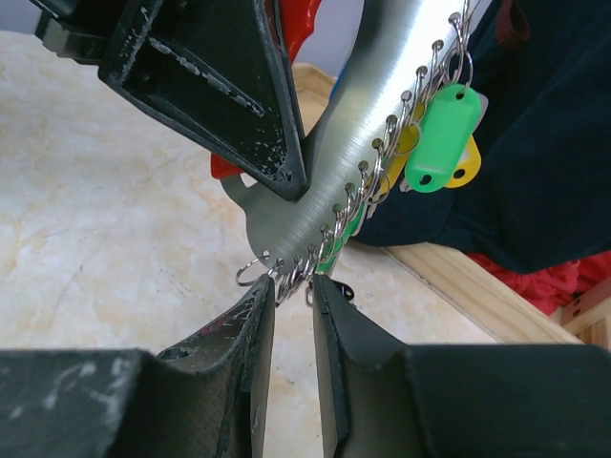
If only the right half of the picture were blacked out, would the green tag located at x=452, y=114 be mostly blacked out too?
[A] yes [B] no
A

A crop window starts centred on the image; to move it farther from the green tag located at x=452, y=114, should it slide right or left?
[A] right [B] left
B

